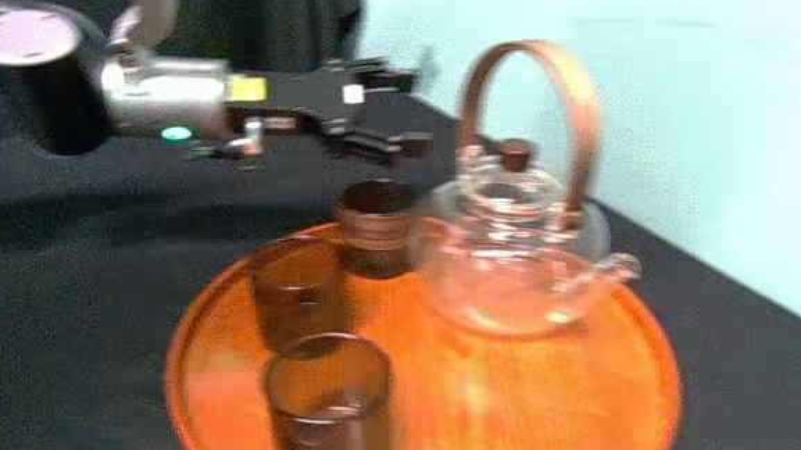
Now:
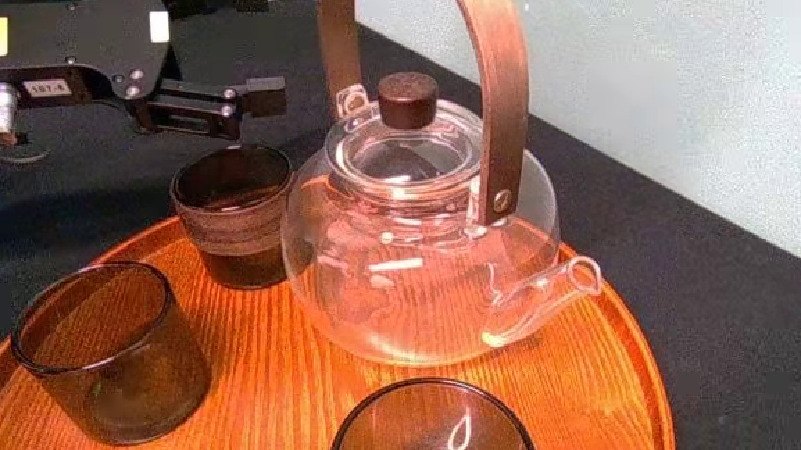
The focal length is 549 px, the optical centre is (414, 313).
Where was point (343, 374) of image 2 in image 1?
[443, 335]
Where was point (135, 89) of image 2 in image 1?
[337, 129]
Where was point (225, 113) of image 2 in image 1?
[390, 150]
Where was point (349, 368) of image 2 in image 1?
[447, 332]
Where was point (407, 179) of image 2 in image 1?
[509, 201]
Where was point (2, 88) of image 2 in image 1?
[255, 119]
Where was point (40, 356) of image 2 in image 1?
[254, 286]
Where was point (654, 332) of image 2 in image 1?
[669, 337]
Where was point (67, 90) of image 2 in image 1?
[293, 125]
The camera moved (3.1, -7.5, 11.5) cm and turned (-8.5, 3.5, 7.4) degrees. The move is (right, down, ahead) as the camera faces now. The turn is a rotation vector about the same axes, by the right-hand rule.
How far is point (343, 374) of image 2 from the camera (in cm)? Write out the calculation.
Match in image 1: (443, 335)
Lens distortion: small
Without the rotation = (443, 335) rotated by (8.5, -3.5, -7.4) degrees = (407, 252)
Shift in y = 252 - 374 = -122 px
Pixels from centre = 252 - 313 = -61 px
Depth = (focal length * move down - pixels from centre * move ahead) / shift = (549 * (-7.5) - (-61) * 11.5) / (-122) = (-4117.5 - (-701.5)) / (-122) = -3416 / (-122) = 28.0 cm
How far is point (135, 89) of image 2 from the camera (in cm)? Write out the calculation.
Match in image 1: (337, 129)
Lens distortion: small
Without the rotation = (337, 129) rotated by (8.5, -3.5, -7.4) degrees = (266, 45)
Shift in x = 266 - 135 = 131 px
Pixels from centre = 266 - 414 = -148 px
Depth = (focal length * move right - pixels from centre * move ahead) / shift = (549 * 3.1 - (-148) * 11.5) / 131 = (1701.9 - (-1702)) / 131 = 3403.9 / 131 = 26.0 cm
